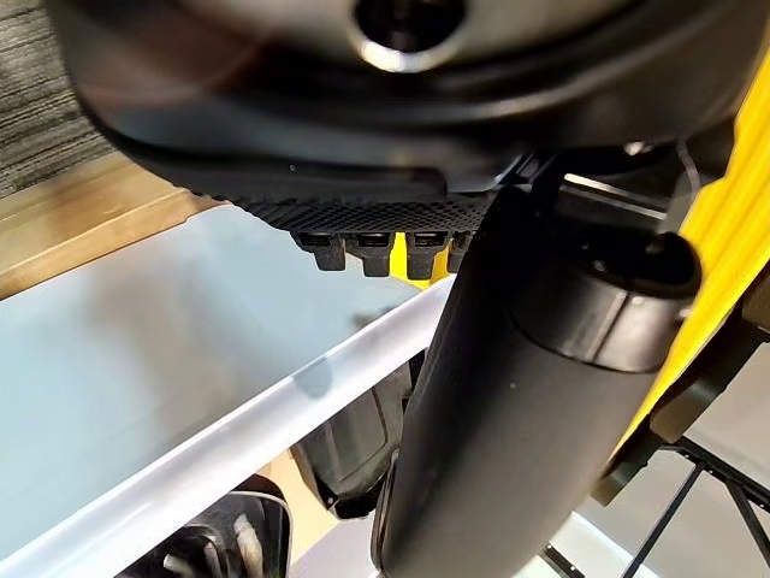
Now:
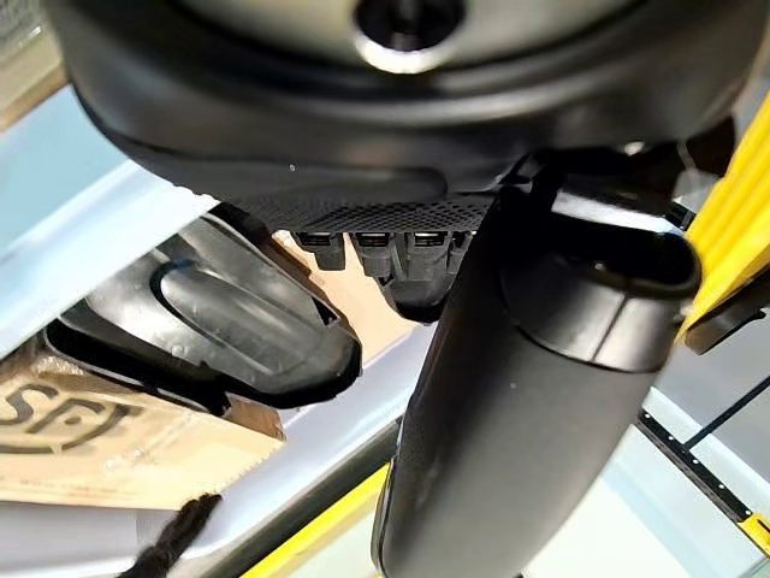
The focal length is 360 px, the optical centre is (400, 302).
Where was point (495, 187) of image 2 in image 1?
on the gripper
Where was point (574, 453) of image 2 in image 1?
on the gripper
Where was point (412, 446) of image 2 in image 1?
on the gripper
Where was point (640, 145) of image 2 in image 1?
on the gripper
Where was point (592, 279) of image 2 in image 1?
on the gripper
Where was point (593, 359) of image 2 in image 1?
on the gripper
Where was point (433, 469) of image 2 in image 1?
on the gripper
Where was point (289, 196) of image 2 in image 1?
on the gripper
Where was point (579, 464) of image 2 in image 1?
on the gripper
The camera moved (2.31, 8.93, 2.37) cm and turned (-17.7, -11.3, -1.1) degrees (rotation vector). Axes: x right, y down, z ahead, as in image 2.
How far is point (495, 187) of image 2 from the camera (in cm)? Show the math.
In image 1: it moves with the camera, so can't triangulate
Depth by eye: about 6.1 cm
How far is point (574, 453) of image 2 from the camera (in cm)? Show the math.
In image 1: it moves with the camera, so can't triangulate
Depth by eye: about 6.3 cm
